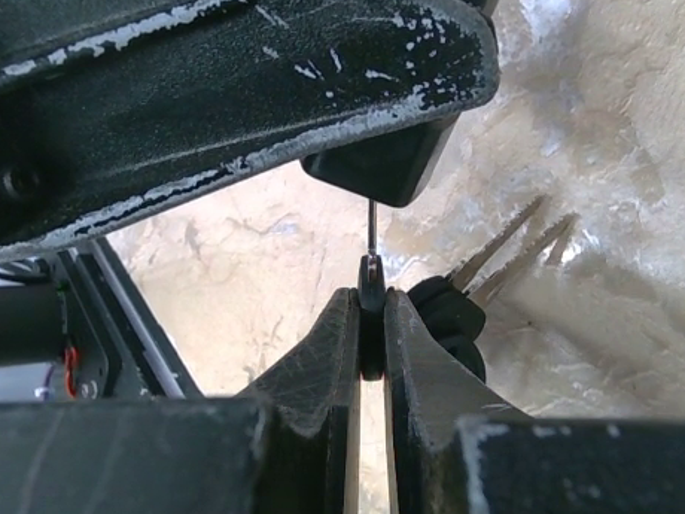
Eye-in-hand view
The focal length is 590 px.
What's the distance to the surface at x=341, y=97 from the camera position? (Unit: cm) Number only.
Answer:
8.3
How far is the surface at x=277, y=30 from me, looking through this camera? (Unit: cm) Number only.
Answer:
7.8
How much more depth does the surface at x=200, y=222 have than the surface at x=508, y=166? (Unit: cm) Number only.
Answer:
15.9
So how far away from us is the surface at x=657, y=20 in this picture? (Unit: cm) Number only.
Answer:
14.1
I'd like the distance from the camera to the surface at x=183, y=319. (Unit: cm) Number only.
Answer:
35.4
